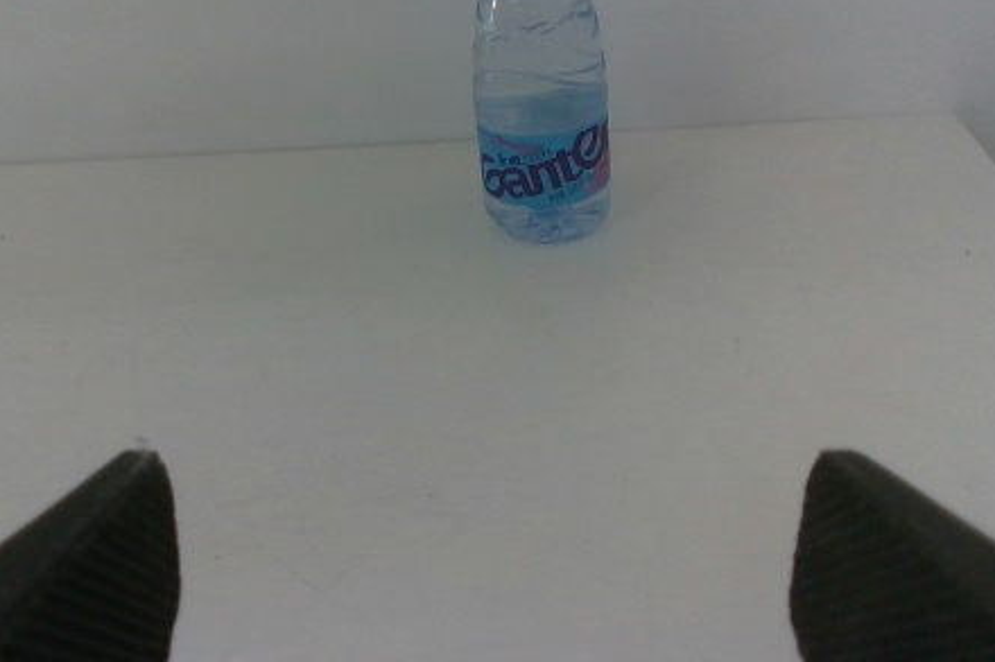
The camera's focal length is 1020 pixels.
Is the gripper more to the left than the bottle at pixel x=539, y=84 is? Yes
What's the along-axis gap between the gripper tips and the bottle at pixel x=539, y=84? 37.0 cm
